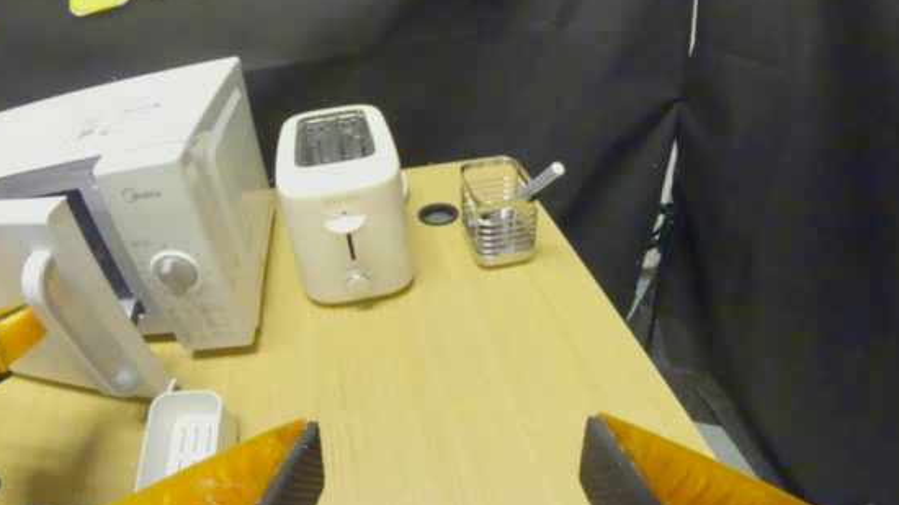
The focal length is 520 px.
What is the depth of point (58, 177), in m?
0.367
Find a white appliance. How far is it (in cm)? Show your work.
Position in the image: (334, 159)
Edge pixels: (283, 215), (405, 193)
Size in pixels = sqrt((405 - 283)^2 + (215 - 193)^2) = 124 px
Real size: about 12.1 cm
Distance from the camera = focal length * real size / size in pixels = 520 * 12.1 / 124 = 50.7 cm
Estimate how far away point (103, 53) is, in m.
0.711
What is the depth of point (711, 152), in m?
0.859
